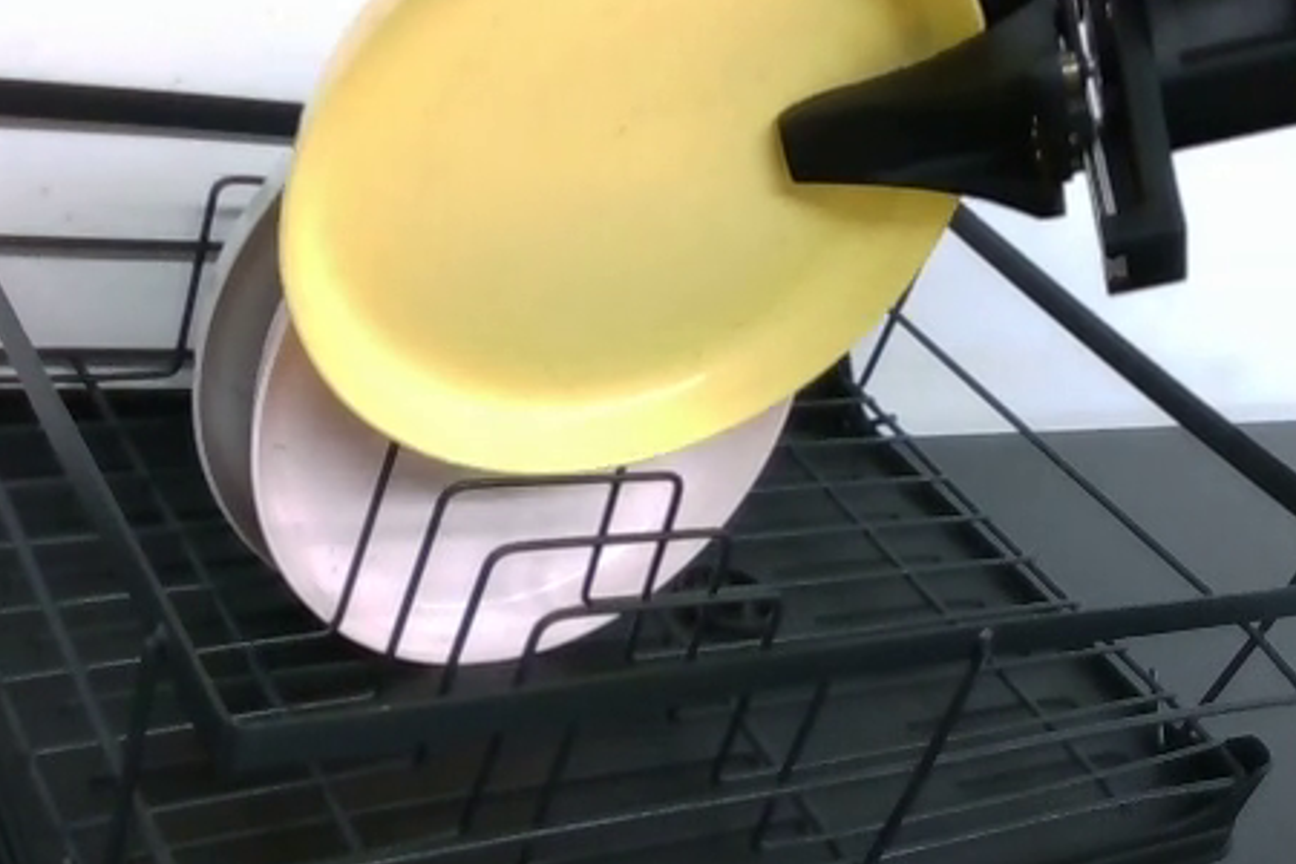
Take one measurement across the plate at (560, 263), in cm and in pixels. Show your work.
Actual span ≈ 18.0 cm
Edge pixels: (283, 208), (951, 208)
Span in the image = 951 - 283 = 668 px
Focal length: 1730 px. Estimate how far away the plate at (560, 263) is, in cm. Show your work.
Distance from the camera = focal length × actual span / span in the image = 1730 × 18.0 / 668 = 46.6 cm
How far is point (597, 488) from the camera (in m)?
0.573
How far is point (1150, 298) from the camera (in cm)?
93.2
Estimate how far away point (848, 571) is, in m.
0.708
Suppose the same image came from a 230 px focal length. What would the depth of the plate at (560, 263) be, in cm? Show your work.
Distance from the camera = focal length × actual span / span in the image = 230 × 18.0 / 668 = 6.2 cm
